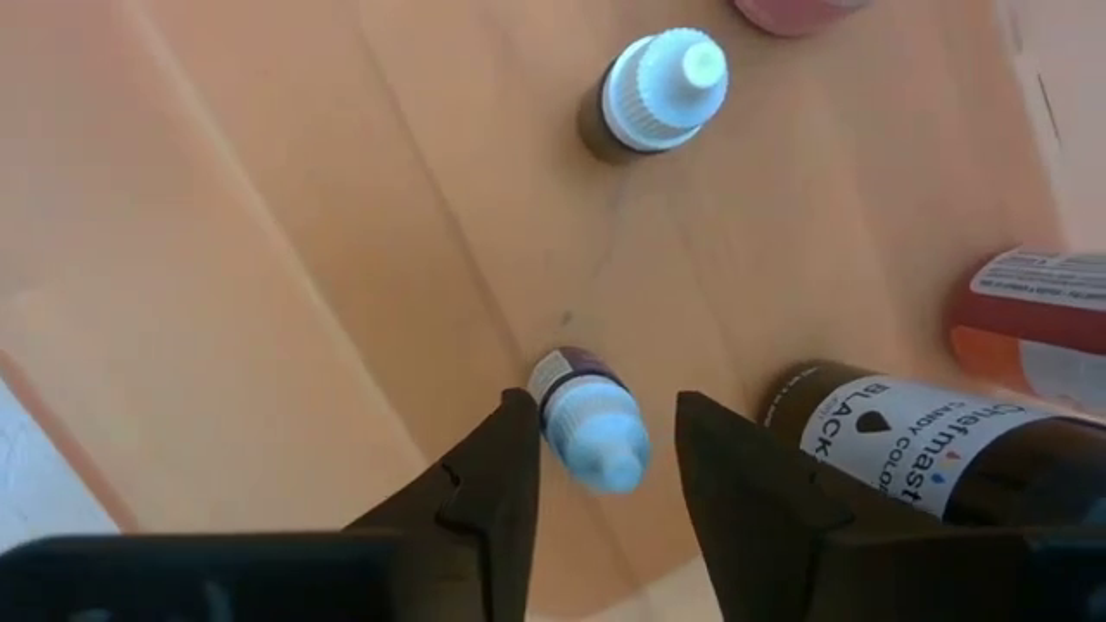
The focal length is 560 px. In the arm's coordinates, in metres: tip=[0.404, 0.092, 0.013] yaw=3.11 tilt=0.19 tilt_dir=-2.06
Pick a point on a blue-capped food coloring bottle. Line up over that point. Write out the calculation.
Blue-capped food coloring bottle: at (588, 424)
Spot straight below the gripper: (609, 411)
Offset right in the picture ≈ -0.007 m
Offset up in the picture ≈ 0.005 m (measured in the arm's xy plane; from this camera angle, the point appears below the landing spot)
Picture right, in the arm's axes = (cos(yaw), sin(yaw)) = (cos(3.11), sin(3.11)) = (-1.000, 0.032)
Picture up, in the arm's axes = (-sin(yaw), cos(yaw)) = (-0.032, -1.000)
Move = offset right · picture right + offset up · picture up = -0.007 · (-1.000, 0.032) + 0.005 · (-0.032, -1.000) = (0.007, -0.005) m
Target = tip + move = (0.404, 0.092) + (0.007, -0.005) = (0.411, 0.087) m
Length of the move = √(0.007² + (-0.005)²) = 0.009 m
Already lined up (within 0.02 m)? 0.009 < 0.02, so yes
